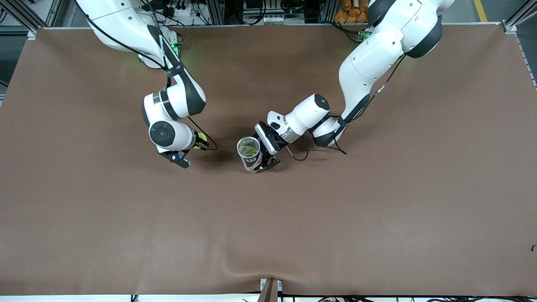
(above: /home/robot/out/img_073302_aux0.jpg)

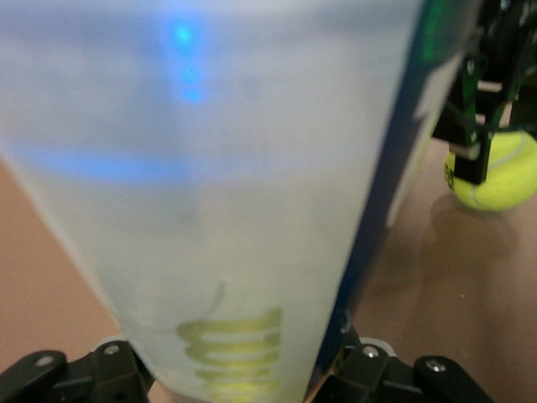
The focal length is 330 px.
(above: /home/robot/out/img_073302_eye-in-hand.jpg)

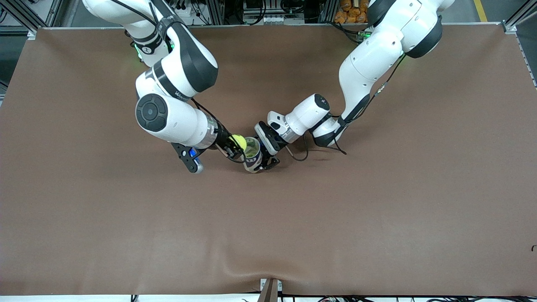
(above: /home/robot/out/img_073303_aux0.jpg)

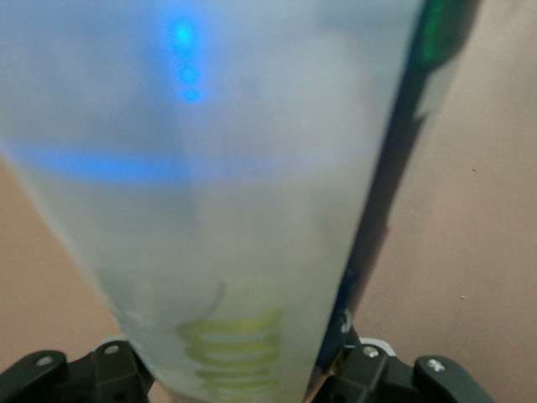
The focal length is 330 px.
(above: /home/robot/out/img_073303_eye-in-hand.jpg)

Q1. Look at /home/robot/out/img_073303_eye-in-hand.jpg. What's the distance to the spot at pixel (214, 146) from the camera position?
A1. 13.6 centimetres

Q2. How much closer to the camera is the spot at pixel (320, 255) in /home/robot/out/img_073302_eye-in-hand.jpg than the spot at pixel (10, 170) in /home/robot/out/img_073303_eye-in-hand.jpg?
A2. 24.7 centimetres

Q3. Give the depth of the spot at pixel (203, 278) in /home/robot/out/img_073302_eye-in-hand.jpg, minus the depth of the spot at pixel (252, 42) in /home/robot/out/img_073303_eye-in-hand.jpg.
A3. -8.4 centimetres

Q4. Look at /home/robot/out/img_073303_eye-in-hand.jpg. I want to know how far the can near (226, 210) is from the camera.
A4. 11.9 centimetres

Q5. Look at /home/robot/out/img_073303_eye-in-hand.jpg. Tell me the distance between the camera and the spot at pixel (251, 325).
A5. 10.1 centimetres

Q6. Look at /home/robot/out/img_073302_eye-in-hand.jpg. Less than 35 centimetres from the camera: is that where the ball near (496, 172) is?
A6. yes

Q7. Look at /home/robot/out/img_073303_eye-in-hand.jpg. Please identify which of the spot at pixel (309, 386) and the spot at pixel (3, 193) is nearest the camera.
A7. the spot at pixel (309, 386)

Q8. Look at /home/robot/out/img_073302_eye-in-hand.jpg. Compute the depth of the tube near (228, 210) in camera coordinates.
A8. 5.2 centimetres

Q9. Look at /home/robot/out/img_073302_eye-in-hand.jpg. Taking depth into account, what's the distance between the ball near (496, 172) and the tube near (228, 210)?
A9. 25.2 centimetres

